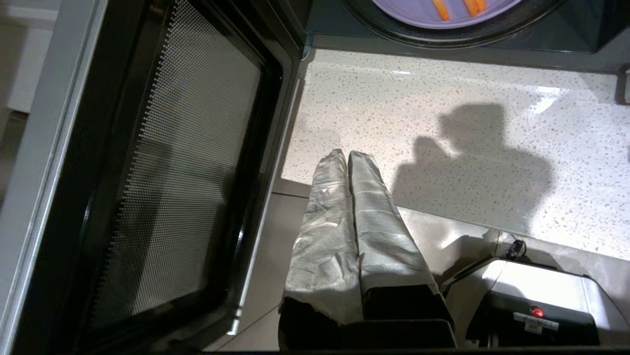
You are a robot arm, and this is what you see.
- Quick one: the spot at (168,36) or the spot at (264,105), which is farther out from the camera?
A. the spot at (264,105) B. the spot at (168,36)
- A
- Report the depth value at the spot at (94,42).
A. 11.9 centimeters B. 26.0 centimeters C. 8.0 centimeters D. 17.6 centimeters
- D
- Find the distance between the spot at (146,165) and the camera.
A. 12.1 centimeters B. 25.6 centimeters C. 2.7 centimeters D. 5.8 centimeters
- B
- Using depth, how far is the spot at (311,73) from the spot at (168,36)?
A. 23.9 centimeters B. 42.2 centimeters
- A
